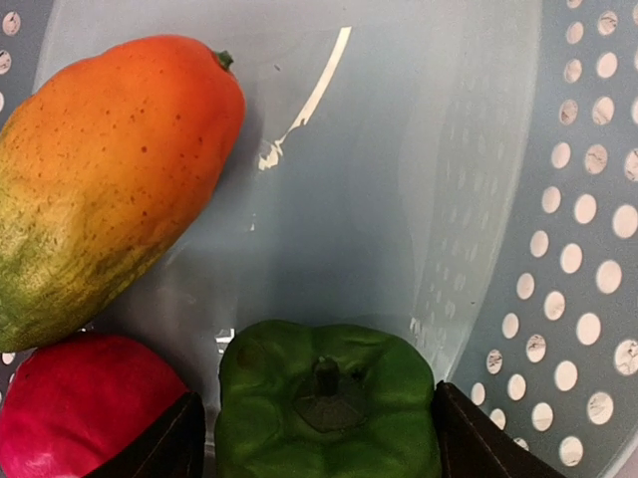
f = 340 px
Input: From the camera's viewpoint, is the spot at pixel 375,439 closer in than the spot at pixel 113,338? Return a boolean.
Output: true
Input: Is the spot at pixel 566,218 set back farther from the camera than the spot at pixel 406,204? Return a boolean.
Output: false
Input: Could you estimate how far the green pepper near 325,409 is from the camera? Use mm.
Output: 80
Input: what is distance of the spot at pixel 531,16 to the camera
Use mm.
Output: 95
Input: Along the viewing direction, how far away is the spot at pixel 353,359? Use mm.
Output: 94
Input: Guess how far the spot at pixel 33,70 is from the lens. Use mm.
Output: 93
